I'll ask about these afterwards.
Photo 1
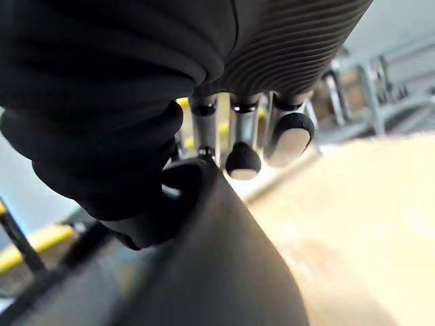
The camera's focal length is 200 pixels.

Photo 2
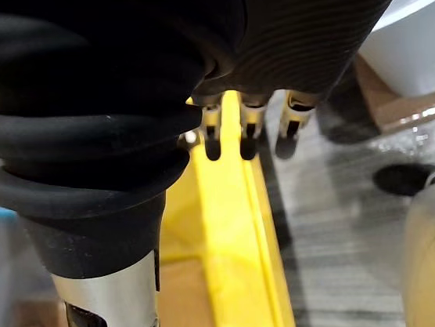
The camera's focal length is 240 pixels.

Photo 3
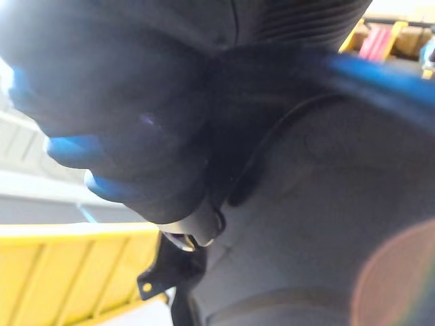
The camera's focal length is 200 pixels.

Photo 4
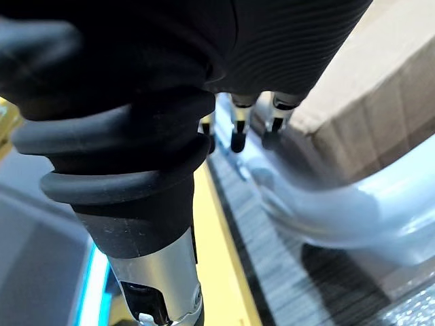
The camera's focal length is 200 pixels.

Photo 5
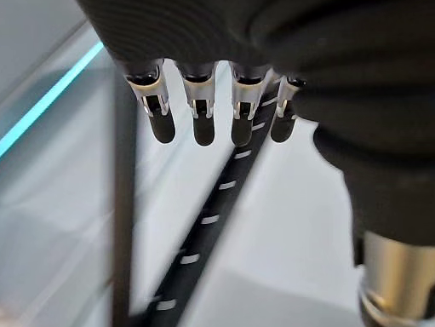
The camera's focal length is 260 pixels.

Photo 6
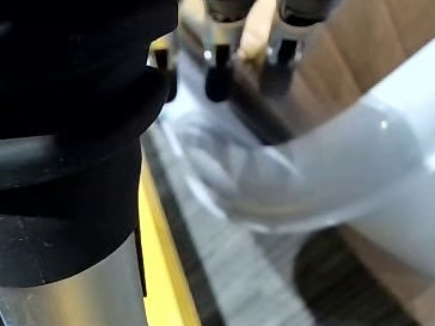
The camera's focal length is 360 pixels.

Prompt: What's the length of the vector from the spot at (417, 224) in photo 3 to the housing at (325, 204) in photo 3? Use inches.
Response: 2.1in

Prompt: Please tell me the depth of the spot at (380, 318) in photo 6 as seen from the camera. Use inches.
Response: 19.8in

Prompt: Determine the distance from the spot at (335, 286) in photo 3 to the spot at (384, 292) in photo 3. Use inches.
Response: 1.2in

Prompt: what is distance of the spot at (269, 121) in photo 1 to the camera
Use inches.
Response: 4.3in

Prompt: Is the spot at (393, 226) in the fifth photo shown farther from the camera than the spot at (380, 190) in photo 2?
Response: no

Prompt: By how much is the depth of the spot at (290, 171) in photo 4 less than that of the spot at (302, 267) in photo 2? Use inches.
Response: 17.6in

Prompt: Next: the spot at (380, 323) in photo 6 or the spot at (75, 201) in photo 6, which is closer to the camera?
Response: the spot at (75, 201) in photo 6

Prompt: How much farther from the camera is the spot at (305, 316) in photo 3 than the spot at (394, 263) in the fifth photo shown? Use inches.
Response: 2.5in

